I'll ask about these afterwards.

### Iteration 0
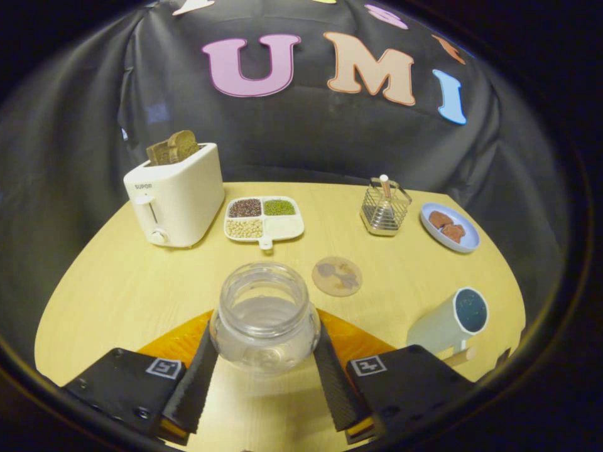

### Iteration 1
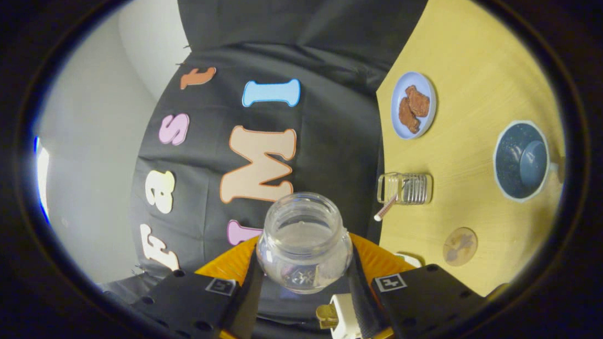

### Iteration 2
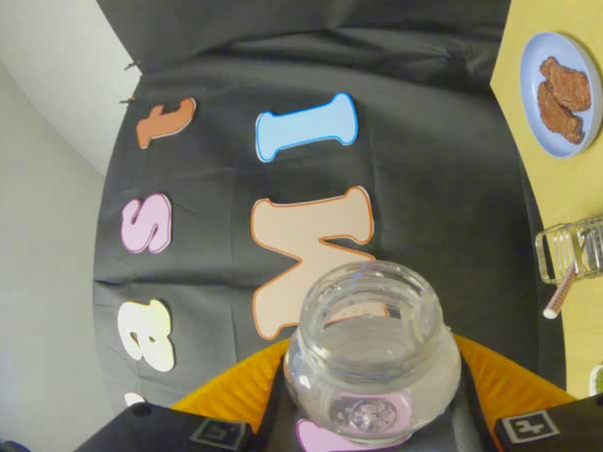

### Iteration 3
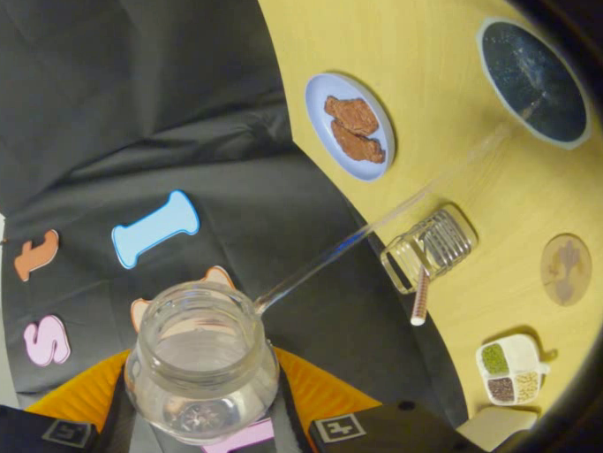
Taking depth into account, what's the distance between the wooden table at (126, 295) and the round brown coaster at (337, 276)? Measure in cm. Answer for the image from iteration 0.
33.9 centimeters

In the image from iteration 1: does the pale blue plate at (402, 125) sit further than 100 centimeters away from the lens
No

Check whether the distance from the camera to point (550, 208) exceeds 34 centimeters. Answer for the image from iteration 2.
Yes

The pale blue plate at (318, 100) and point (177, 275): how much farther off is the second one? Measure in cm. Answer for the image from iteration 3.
19.8 centimeters

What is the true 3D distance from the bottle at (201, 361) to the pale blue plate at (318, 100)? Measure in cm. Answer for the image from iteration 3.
54.6 centimeters

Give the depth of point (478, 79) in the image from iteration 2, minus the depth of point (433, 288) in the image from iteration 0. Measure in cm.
45.9 centimeters

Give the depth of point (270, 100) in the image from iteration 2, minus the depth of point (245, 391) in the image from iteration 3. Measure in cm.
91.5 centimeters

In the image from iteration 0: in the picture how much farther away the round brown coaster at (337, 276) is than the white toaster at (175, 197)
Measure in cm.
6.4 centimeters

